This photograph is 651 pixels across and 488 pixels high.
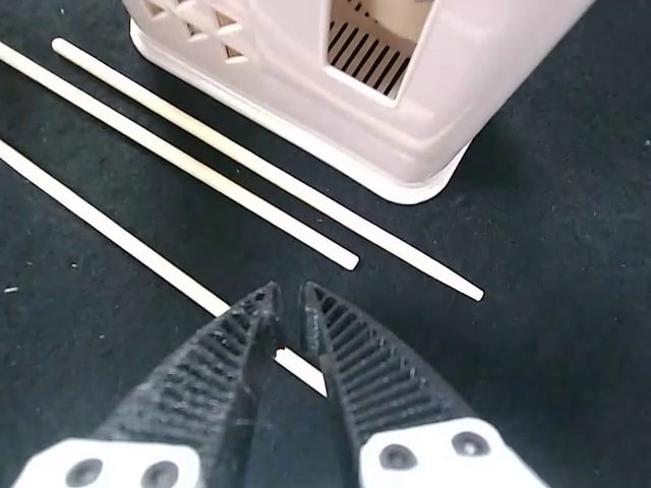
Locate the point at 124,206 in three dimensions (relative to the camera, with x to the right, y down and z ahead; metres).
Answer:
(-0.073, -0.011, 0.173)

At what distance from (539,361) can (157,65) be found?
183 millimetres

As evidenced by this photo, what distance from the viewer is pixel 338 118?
0.149 m

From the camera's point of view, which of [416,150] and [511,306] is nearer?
[416,150]

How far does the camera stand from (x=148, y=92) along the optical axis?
0.602 feet

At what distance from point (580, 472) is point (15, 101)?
0.812 feet

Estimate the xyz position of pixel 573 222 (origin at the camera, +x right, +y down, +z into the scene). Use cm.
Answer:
(9.6, -0.6, 17.5)

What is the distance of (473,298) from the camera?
0.549ft

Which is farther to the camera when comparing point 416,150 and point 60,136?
point 60,136

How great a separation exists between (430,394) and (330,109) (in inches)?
3.64

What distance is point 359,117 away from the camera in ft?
0.459

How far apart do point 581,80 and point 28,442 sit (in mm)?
246

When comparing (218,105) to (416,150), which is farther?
(218,105)

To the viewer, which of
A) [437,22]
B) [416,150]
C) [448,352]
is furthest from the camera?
[448,352]

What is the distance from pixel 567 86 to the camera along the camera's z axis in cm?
18.8

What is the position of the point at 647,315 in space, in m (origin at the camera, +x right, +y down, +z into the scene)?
(0.119, 0.028, 0.167)

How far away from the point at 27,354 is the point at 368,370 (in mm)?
129

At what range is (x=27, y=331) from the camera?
0.162m

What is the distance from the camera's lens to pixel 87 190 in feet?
0.572

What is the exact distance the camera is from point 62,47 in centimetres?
18.8

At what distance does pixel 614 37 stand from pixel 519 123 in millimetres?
61

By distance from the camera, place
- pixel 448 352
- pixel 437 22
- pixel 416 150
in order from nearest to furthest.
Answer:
pixel 437 22, pixel 416 150, pixel 448 352

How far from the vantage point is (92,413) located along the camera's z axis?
15.7 cm
